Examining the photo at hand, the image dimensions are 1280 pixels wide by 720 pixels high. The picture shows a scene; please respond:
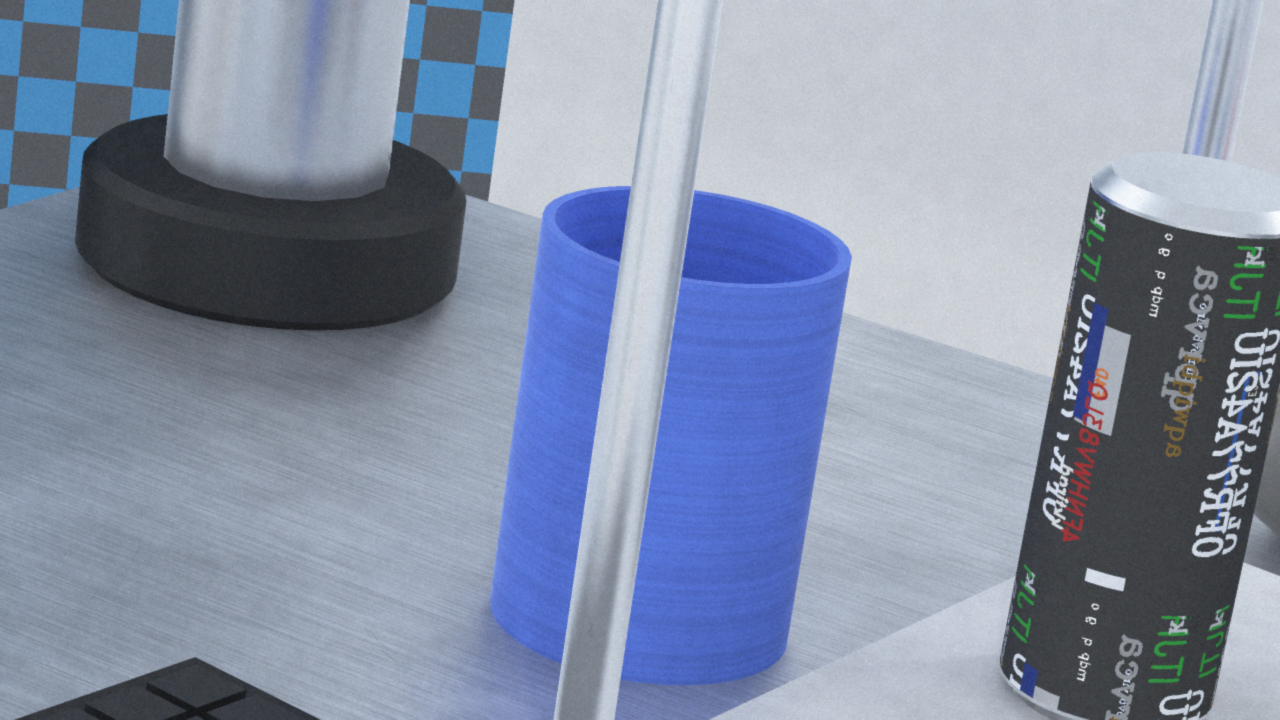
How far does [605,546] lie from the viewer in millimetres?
762

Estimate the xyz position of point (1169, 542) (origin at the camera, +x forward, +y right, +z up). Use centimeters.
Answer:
(83.1, 12.4, -4.3)

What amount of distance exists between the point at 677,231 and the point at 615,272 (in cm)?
11.3

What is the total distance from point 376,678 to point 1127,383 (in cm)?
19.6

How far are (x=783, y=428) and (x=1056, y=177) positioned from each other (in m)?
0.489

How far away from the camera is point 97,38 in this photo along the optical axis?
9.922 feet

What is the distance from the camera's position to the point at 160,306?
109.3cm

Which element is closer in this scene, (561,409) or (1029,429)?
(561,409)

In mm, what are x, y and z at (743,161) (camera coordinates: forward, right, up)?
(1402, 41, 79)

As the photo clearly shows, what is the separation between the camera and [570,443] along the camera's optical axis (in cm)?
87.0

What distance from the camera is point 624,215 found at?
91.4 centimetres

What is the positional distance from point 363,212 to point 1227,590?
35.2cm

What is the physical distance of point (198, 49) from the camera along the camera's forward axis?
1093 millimetres

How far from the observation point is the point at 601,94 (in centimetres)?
142.8

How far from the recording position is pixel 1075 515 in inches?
32.94

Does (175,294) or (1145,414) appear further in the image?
(175,294)

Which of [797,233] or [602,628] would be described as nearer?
[602,628]
